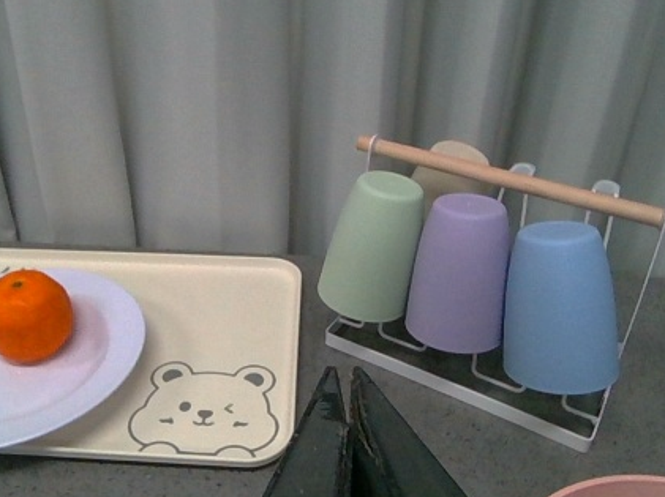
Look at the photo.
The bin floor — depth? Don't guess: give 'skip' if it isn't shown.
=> skip
How far away does pixel (454, 29) sit from the point where this was shot?
=> 625 millimetres
what depth is the orange at
Don't guess: give 'skip' if it isn't shown.
=> 486 millimetres
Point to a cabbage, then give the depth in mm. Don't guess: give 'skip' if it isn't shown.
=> skip
